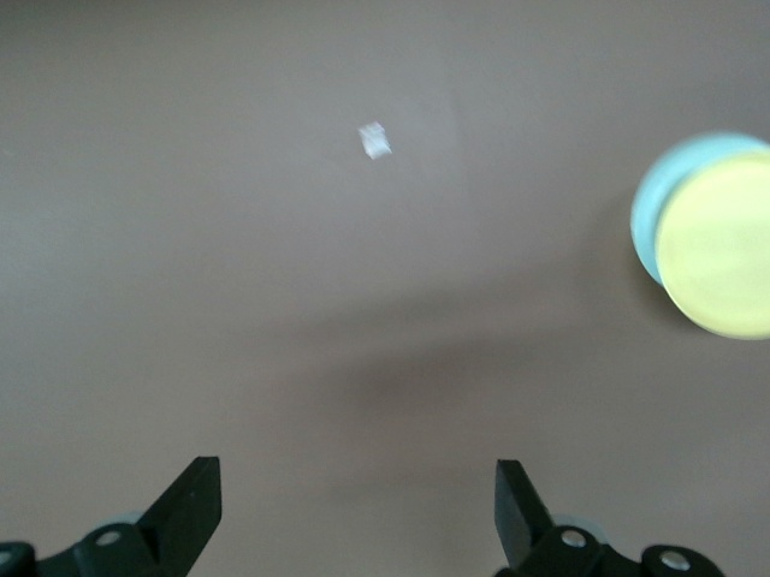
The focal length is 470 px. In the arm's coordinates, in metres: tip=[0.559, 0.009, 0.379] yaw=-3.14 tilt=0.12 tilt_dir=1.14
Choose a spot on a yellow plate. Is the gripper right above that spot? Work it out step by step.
Yellow plate: pixel (721, 247)
Going straight down, the gripper lands at: (397, 280)
Error right in the image: about 0.294 m
Error up in the image: about 0.048 m
Image right, in the arm's axes = (cos(yaw), sin(yaw)) = (cos(-3.14), sin(-3.14)) = (-1.000, -0.002)
Image up, in the arm's axes = (-sin(yaw), cos(yaw)) = (0.002, -1.000)
Move = error right * image right + error up * image up = 0.294 * (-1.000, -0.002) + 0.048 * (0.002, -1.000) = (-0.294, -0.049) m
Target = tip + move = (0.559, 0.009) + (-0.294, -0.049) = (0.265, -0.040) m
Length of the move = sqrt((-0.294)^2 + (-0.049)^2) = 0.298 m
Lined up (within 0.02 m)? 0.298 >= 0.02, so no
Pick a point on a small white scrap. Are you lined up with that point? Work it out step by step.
Small white scrap: pixel (374, 140)
Going straight down, the gripper lands at: (397, 280)
Error right in the image: about -0.023 m
Error up in the image: about 0.157 m
Image right, in the arm's axes = (cos(yaw), sin(yaw)) = (cos(-3.14), sin(-3.14)) = (-1.000, -0.002)
Image up, in the arm's axes = (-sin(yaw), cos(yaw)) = (0.002, -1.000)
Move = error right * image right + error up * image up = -0.023 * (-1.000, -0.002) + 0.157 * (0.002, -1.000) = (0.023, -0.157) m
Target = tip + move = (0.559, 0.009) + (0.023, -0.157) = (0.582, -0.148) m
Length of the move = sqrt(0.023^2 + (-0.157)^2) = 0.159 m
Lined up (within 0.02 m)? 0.159 >= 0.02, so no
